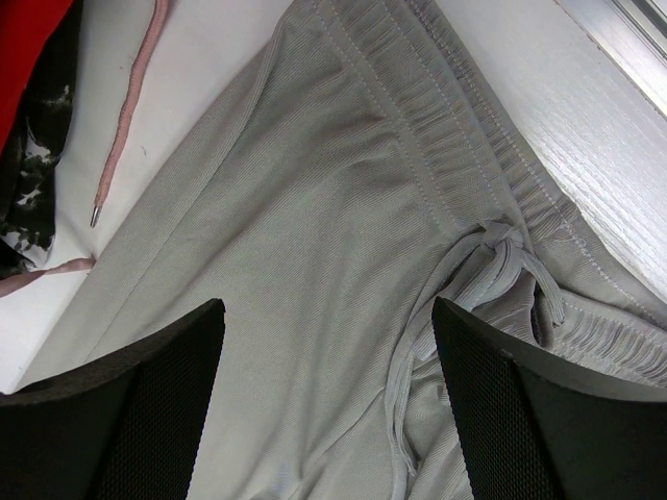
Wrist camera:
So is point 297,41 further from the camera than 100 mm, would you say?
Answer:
yes
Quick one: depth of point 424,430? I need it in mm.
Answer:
Maybe 239 mm.
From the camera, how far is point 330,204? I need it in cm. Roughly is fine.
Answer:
About 20 cm.
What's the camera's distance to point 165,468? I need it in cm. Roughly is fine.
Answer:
Roughly 9 cm.
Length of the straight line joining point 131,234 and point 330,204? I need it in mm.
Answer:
That's roughly 133 mm.
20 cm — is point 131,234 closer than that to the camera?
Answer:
no
